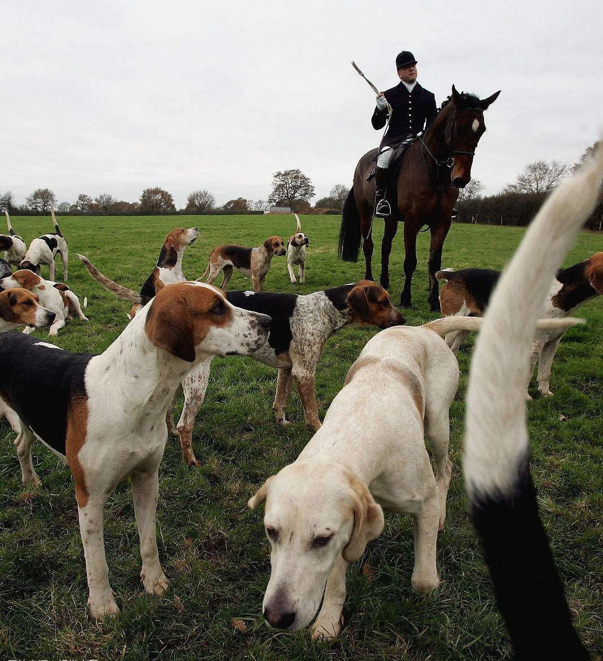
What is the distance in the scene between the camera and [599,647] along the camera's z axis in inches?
88.3

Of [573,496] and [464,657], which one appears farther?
[573,496]

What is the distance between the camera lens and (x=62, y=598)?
254cm

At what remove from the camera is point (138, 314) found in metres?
2.64

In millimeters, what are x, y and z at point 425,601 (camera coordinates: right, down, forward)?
(717, 1573, 2480)

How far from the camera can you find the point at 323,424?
7.92ft

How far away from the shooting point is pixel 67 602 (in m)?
2.52

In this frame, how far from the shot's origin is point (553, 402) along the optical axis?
493 centimetres

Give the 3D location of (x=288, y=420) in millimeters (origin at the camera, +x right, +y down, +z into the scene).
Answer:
(-142, 1011, 4781)

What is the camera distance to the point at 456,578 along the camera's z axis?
2.64m

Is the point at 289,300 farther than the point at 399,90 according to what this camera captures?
No

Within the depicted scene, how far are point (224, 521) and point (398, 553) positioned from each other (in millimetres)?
1274

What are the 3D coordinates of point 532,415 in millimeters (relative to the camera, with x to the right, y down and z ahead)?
(2523, 925, 4668)

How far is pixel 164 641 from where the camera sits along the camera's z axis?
2.34 metres

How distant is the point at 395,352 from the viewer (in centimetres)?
298

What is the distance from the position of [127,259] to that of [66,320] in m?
7.69

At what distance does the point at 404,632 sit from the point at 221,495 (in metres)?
1.72

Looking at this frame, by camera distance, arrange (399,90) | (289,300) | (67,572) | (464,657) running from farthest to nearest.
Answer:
(399,90)
(289,300)
(67,572)
(464,657)

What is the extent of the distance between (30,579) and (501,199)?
1753 inches

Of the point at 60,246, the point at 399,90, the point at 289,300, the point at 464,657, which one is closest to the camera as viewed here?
the point at 464,657

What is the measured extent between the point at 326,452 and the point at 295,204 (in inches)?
2453

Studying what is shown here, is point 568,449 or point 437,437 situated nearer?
point 437,437

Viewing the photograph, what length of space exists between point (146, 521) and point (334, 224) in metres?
30.1
